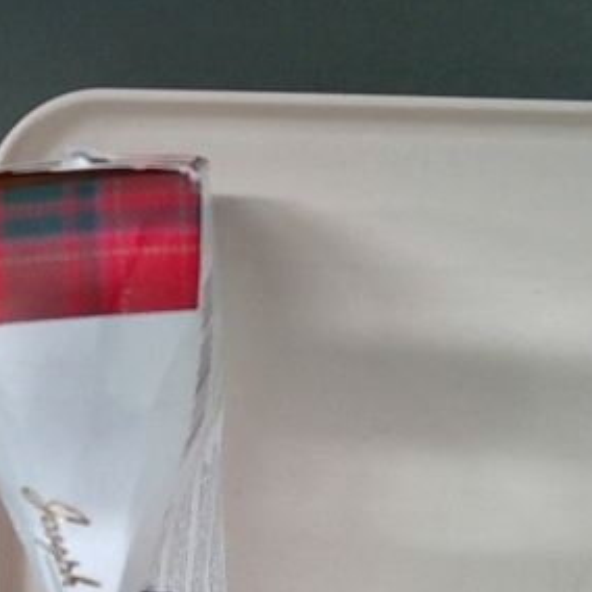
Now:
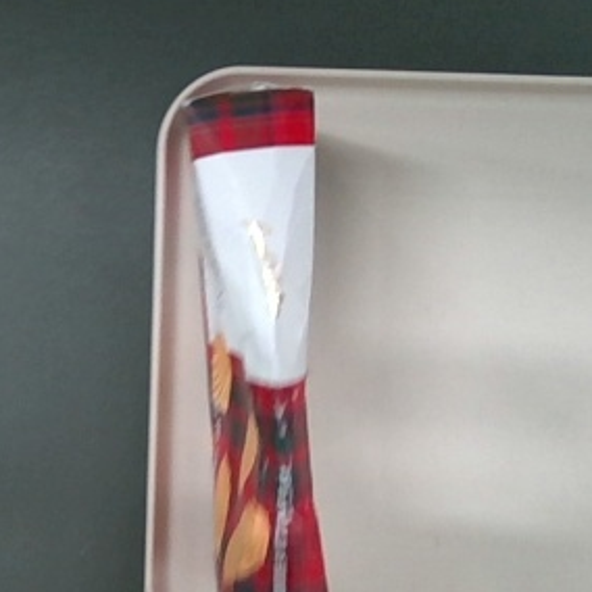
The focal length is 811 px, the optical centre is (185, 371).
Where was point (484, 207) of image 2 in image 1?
[465, 286]
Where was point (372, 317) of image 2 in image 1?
[310, 448]
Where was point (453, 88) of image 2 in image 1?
[415, 116]
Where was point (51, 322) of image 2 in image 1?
out of view
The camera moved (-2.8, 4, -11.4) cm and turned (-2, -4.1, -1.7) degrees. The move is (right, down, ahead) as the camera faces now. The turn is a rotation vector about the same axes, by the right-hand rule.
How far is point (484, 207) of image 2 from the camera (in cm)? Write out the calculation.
Match in image 1: (465, 286)
Lens distortion: small
Corrected for the turn = (465, 286) rotated by (2, 4.1, 1.7) degrees = (536, 264)
Parallax in y = 264 − 207 = 57 px
Pixels from centre = 264 − 371 = -107 px
Depth = (focal length × move down − pixels from centre × move ahead) / parallax = (811 × 4 − (-107) × (-11.4)) / 57 = (3244 − 1219.8) / 57 = 2024.2 / 57 = 35.5 cm
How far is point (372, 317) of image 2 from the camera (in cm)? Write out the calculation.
Match in image 1: (310, 448)
Lens distortion: small
Corrected for the turn = (310, 448) rotated by (2, 4.1, 1.7) degrees = (368, 425)
Parallax in y = 425 − 317 = 108 px
Pixels from centre = 425 − 371 = 54 px
Depth = (focal length × move down − pixels from centre × move ahead) / parallax = (811 × 4 − 54 × (-11.4)) / 108 = (3244 − (-615.6)) / 108 = 3859.6 / 108 = 35.7 cm
